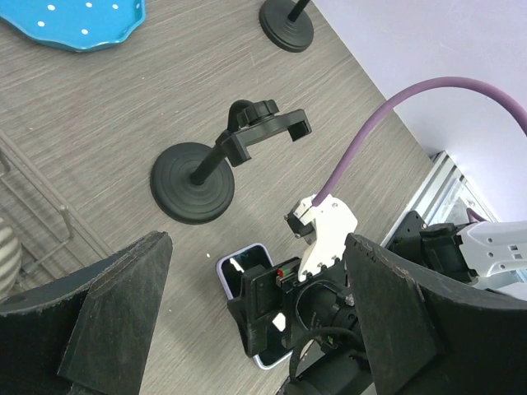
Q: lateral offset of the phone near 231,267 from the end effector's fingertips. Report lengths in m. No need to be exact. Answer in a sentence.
Laterally, the phone near 231,267 lies away from the gripper tips by 0.04 m to the left.

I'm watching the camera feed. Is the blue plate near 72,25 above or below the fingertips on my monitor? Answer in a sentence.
The blue plate near 72,25 appears above the fingertips in the frame.

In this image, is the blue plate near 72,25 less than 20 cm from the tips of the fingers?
no

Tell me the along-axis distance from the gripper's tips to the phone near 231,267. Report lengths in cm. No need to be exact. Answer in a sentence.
The gripper's remaining advance to be level with the phone near 231,267 is 12 cm.

